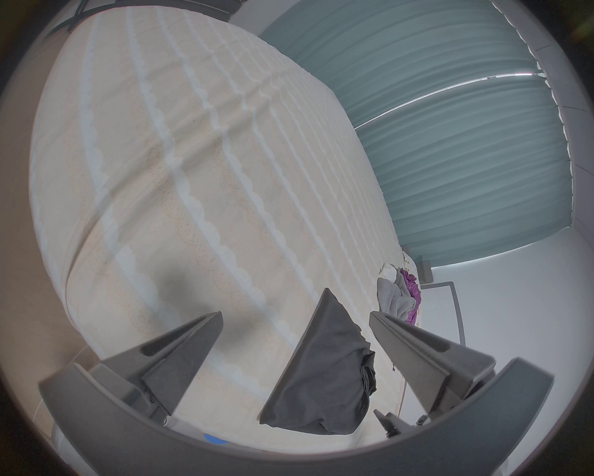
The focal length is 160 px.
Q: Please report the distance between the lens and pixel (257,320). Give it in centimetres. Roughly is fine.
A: 16 cm.
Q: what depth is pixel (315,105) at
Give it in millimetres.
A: 485 mm.
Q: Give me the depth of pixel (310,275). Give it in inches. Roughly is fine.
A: 10 in.
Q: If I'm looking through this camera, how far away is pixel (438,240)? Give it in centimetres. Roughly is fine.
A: 134 cm.
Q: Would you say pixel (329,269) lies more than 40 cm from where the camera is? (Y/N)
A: N.
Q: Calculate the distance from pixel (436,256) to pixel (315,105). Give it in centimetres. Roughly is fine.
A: 190 cm.
